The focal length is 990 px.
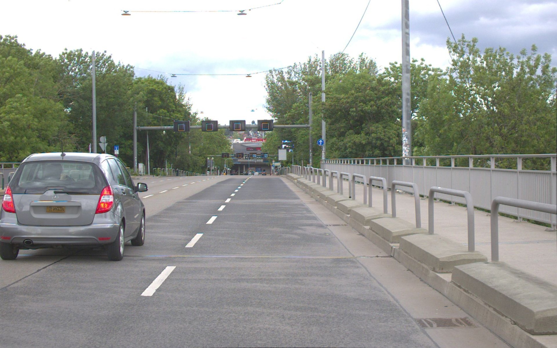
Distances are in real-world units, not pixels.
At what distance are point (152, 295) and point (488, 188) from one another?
13454mm

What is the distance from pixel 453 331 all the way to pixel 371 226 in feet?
36.6

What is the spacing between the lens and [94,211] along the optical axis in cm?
1323

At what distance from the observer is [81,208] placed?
13.2m

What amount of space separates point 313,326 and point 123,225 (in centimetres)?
553

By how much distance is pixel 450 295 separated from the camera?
10857 mm

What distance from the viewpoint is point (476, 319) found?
9356 millimetres

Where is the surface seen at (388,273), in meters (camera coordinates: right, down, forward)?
(1.47, 1.35, 13.14)

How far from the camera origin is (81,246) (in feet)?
43.1

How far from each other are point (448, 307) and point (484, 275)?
534 millimetres

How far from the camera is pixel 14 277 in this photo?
39.8ft

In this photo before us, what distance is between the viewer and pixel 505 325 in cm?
835

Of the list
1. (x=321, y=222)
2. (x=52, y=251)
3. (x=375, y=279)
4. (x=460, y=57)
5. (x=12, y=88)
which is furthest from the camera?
(x=12, y=88)

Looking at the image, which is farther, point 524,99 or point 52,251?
point 524,99

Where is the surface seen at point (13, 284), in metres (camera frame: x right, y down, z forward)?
(-3.06, 1.31, 11.56)

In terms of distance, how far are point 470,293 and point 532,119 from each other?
99.2ft

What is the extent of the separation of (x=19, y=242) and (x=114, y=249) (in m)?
1.24

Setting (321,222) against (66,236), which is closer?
(66,236)

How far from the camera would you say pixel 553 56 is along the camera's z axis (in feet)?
126

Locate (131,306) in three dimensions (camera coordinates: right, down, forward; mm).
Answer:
(-1470, 1369, 10096)

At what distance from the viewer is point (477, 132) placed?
36170 millimetres

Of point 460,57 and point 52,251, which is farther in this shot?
point 460,57

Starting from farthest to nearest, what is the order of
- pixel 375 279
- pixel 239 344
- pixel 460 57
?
pixel 460 57
pixel 375 279
pixel 239 344
